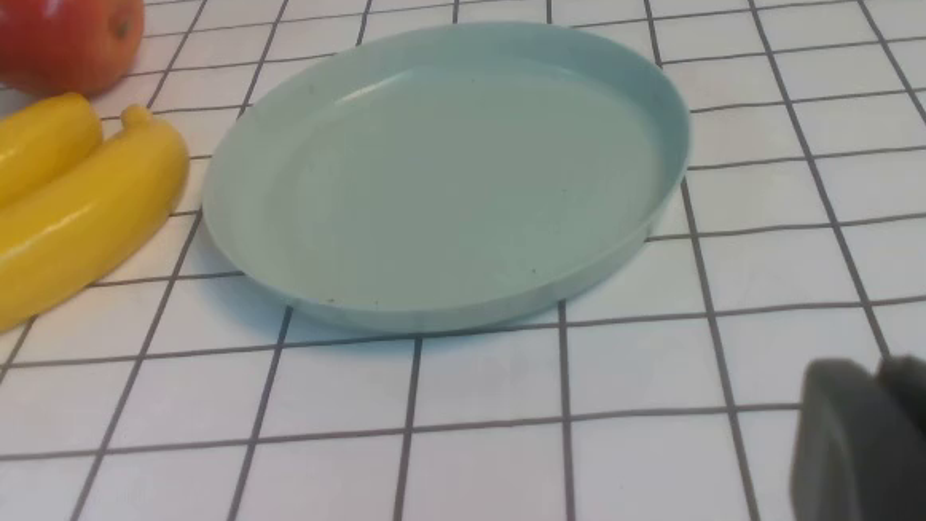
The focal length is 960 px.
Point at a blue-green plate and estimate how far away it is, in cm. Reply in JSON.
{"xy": [448, 171], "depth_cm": 39.2}
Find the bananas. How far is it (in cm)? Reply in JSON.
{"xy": [80, 219], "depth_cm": 35.9}
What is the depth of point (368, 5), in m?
0.52
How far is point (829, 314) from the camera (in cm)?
31.1
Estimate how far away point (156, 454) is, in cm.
30.5
